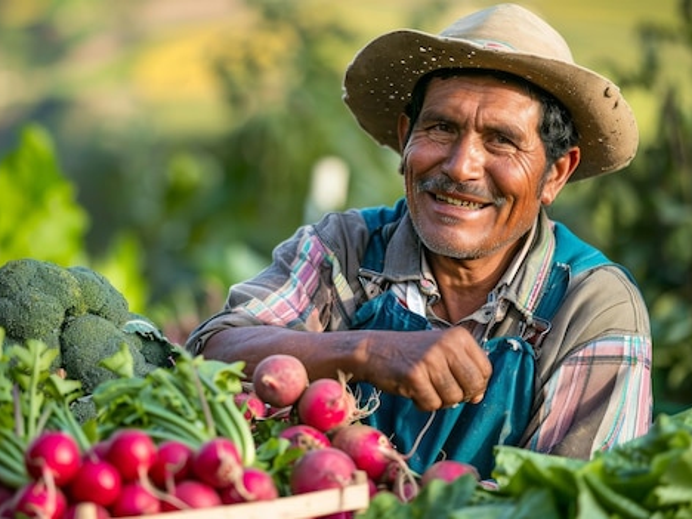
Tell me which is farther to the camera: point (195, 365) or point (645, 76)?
point (645, 76)

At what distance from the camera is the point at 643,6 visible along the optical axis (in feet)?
33.4

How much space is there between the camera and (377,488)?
228 cm

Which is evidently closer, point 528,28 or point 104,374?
point 104,374

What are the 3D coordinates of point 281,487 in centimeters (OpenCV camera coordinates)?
(-12, 41, 217)

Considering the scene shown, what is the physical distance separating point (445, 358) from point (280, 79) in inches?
293

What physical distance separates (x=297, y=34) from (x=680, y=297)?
13.5 ft

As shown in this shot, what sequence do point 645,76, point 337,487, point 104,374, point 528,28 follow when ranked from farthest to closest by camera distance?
1. point 645,76
2. point 528,28
3. point 104,374
4. point 337,487

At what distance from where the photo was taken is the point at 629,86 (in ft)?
21.2

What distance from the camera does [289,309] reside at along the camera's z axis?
306 centimetres

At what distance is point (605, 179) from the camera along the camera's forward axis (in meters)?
6.73

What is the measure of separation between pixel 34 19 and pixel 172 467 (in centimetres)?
943

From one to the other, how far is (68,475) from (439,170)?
140 cm

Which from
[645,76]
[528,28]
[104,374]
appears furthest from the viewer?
[645,76]

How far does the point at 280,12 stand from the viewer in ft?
31.4

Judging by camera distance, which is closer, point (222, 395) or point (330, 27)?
point (222, 395)

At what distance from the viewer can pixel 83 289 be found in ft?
8.78

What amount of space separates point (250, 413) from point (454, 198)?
0.90 metres

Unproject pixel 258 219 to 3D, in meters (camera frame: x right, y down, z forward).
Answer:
(-0.70, -0.32, 9.50)

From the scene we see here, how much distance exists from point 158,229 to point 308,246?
6716mm

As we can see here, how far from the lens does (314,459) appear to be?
6.89 ft

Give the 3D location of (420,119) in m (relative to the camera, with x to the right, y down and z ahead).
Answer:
(0.19, -0.36, 3.07)

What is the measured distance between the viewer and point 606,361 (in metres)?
2.78
